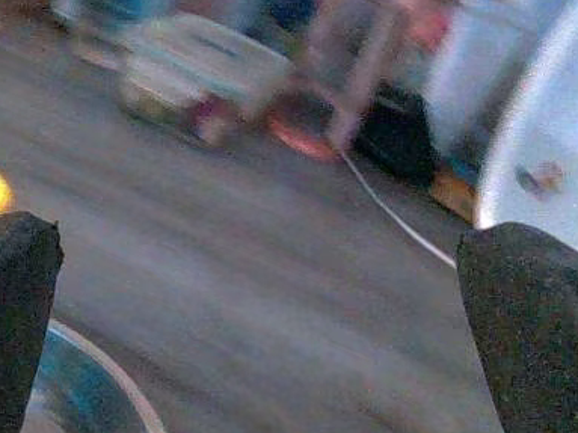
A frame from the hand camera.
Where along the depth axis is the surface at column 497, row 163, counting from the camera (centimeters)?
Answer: 40.0 centimeters
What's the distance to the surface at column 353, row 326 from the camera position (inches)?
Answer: 12.4 inches
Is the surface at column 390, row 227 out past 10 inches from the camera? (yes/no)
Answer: Yes
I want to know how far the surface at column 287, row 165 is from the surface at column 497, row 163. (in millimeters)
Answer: 136 millimeters
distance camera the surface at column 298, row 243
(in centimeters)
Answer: 35.9 centimeters
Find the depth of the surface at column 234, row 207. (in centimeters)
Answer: 36.5 centimeters
